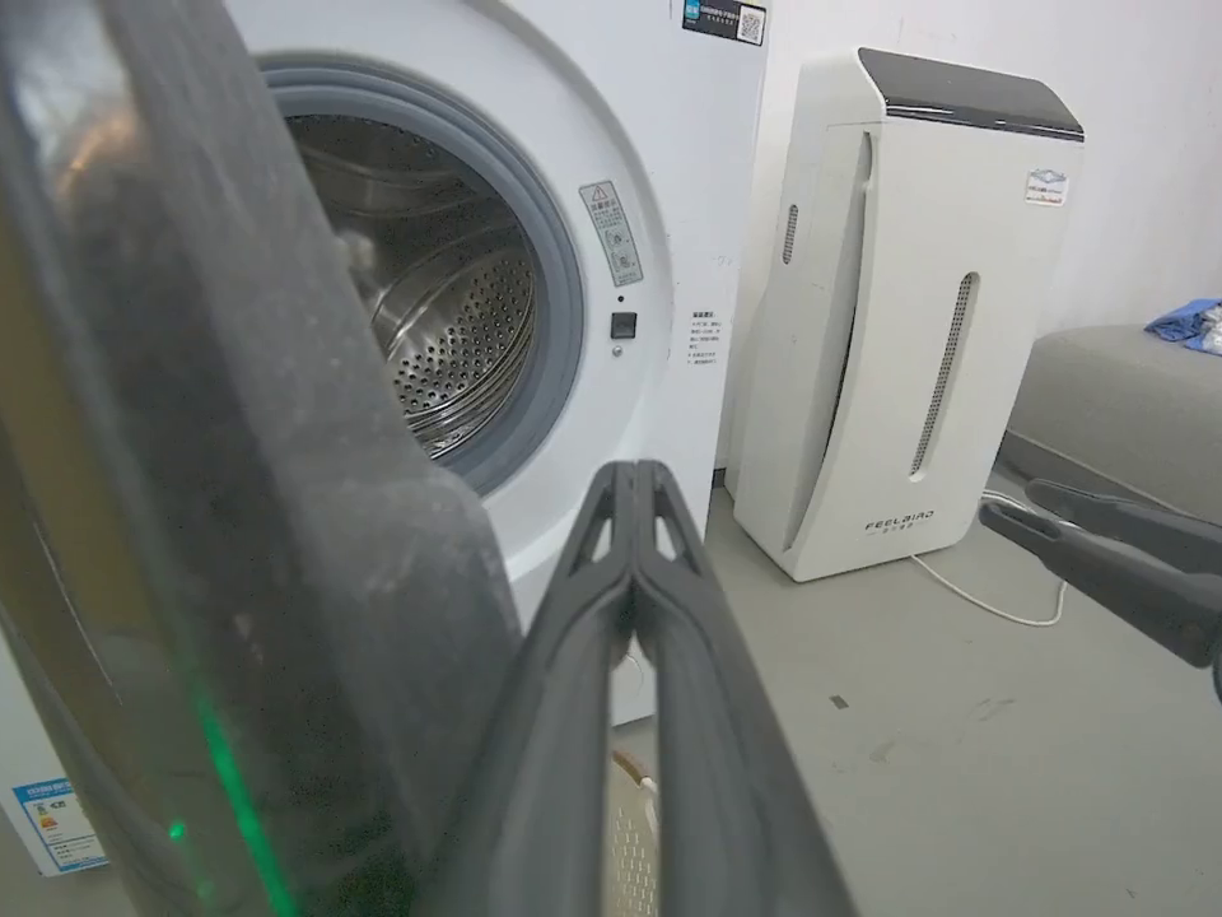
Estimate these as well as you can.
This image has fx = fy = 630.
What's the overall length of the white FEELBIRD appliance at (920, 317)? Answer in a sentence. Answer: The real-world length of the white FEELBIRD appliance at (920, 317) comes to approximately 29.2 in.
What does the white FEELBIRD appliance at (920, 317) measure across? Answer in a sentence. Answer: The white FEELBIRD appliance at (920, 317) is roughly 16.3 in across.
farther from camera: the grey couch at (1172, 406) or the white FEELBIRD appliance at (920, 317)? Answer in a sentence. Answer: In this photo, of the grey couch at (1172, 406) and the white FEELBIRD appliance at (920, 317), the more distant one is the grey couch.
